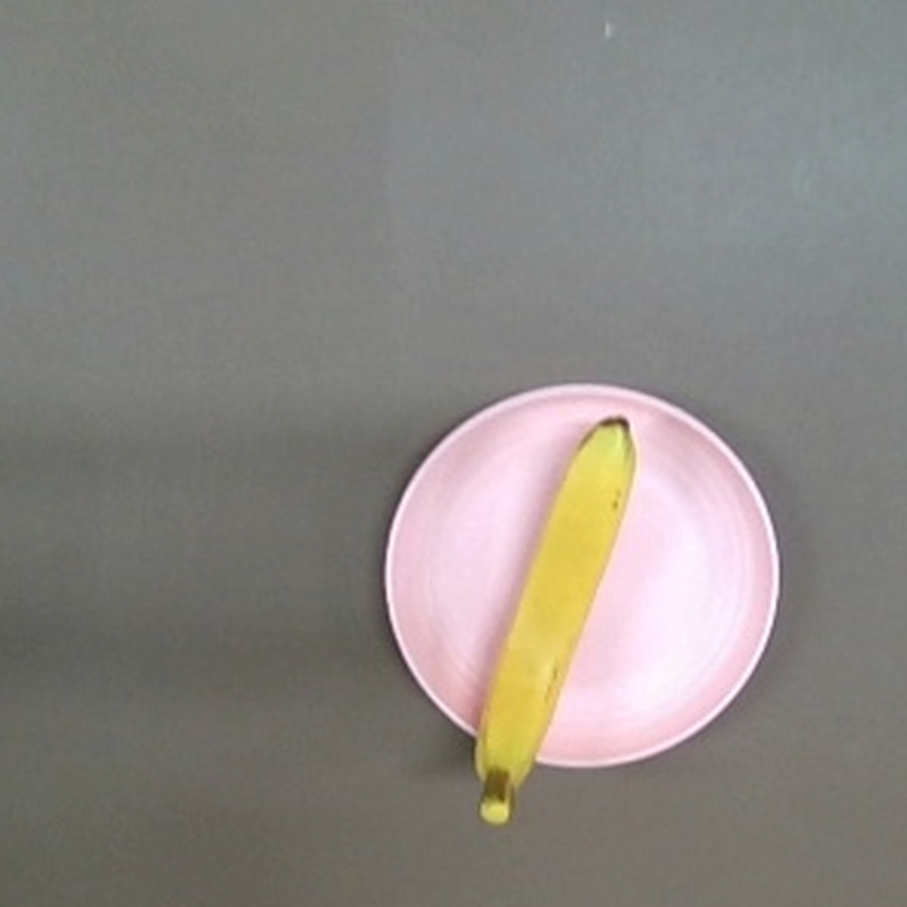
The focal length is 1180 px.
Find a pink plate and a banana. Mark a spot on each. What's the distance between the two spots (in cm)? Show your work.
Pink plate: pixel (680, 628), depth ~ 61.4 cm
Banana: pixel (585, 521), depth ~ 57.9 cm
Difference across the image ~ 7.4 cm
Depth difference = 61.4 - 57.9 = 3.5 cm
Straight-line distance = sqrt(difference across the image**2 + depth difference**2) = sqrt(7.4**2 + 3.5**2) = 8.2 cm
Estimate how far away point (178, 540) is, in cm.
61.6
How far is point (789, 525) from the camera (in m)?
0.609
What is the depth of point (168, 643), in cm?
62.9
